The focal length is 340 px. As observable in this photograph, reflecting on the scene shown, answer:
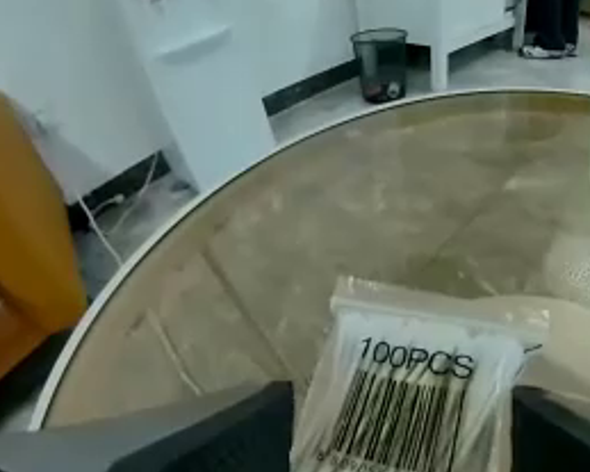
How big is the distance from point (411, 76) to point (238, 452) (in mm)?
1723

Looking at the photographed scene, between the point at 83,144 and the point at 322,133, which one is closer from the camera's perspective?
the point at 322,133

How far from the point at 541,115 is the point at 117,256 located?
1.103 m

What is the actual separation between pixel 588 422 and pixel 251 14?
58.27 inches

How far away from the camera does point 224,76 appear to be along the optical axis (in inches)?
38.22

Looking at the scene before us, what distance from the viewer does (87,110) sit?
42.08 inches

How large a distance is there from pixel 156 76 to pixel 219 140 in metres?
0.268

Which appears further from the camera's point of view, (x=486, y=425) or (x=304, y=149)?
(x=304, y=149)

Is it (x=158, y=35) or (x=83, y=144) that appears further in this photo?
(x=83, y=144)

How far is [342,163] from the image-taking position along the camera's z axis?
0.285m

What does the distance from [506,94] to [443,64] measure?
47.66 inches

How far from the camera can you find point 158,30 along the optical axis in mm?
821

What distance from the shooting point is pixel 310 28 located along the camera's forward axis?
1.377 meters

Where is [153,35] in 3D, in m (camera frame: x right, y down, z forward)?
(-0.381, -0.495, 0.820)

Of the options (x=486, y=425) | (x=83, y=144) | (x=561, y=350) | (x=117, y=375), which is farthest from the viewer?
(x=83, y=144)

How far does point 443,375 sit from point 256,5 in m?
1.449

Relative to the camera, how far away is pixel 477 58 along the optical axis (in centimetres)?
157.9

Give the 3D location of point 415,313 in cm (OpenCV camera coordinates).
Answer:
(4.4, 2.9, 12.1)

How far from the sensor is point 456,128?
290mm

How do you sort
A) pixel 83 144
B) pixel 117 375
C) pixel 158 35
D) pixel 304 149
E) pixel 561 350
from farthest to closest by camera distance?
1. pixel 83 144
2. pixel 158 35
3. pixel 561 350
4. pixel 304 149
5. pixel 117 375

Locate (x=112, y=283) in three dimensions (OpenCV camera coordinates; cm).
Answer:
(-11.7, 3.0, 22.1)

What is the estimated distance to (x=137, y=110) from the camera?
45.66 inches

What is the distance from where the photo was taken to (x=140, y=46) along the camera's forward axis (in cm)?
81.2
